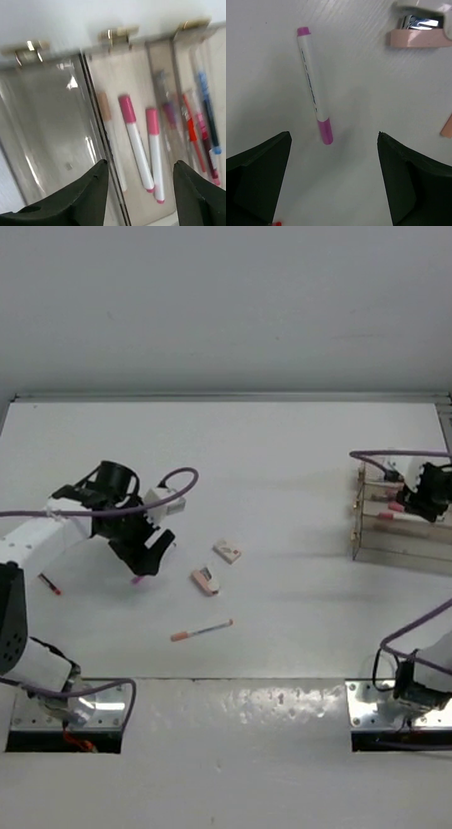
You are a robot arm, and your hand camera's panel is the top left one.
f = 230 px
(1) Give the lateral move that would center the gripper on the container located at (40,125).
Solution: 10.4 cm to the left, approximately.
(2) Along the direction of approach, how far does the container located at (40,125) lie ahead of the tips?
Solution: Roughly 8.3 cm ahead of the tips.
